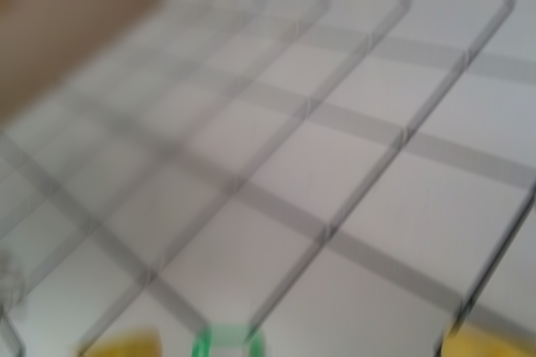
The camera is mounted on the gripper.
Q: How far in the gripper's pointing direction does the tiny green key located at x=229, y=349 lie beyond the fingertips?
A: Around 122 millimeters
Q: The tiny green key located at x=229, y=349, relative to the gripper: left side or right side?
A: Left
